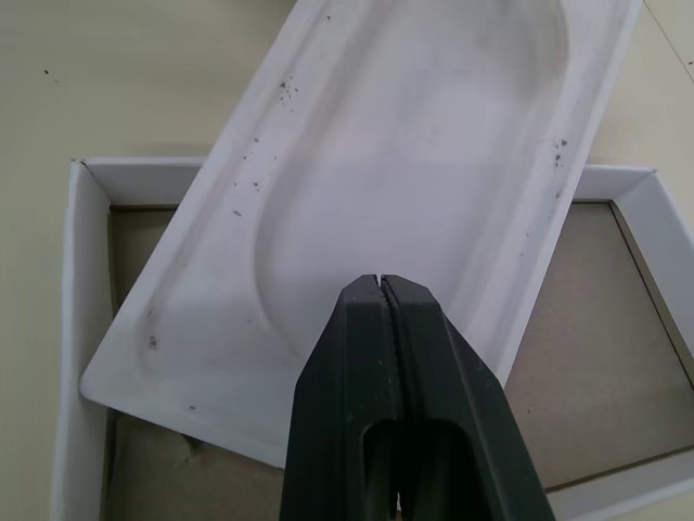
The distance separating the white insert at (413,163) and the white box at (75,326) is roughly 0.090 m.
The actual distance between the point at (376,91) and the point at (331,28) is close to 0.021 m.
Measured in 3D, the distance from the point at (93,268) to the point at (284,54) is 0.072 m.
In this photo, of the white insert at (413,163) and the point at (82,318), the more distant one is the white insert at (413,163).
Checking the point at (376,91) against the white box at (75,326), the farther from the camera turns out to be the point at (376,91).
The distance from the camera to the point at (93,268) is 0.101 m.
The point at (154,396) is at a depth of 0.085 m.
